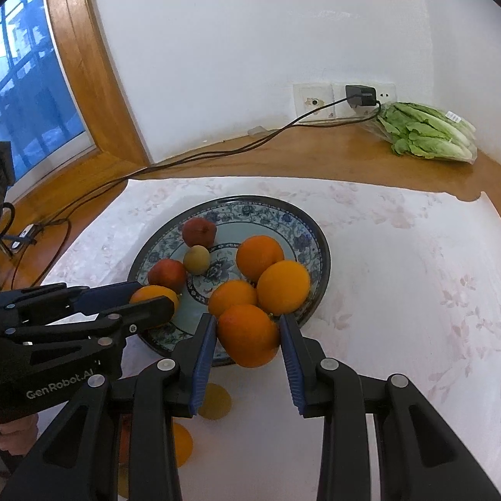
(1) 1.4 cm wide hole, the large orange at pixel x=247, y=333 pass or not
Solution: no
(2) How far into the scene is the blue-patterned plate, counting from the camera (cm)? A rough figure will do.
Solution: 24 cm
(3) Tell me how far into the scene the brownish fruit at pixel x=198, y=230 sits, measured from the camera. Measure in cm. A rough figure will do.
Solution: 20 cm
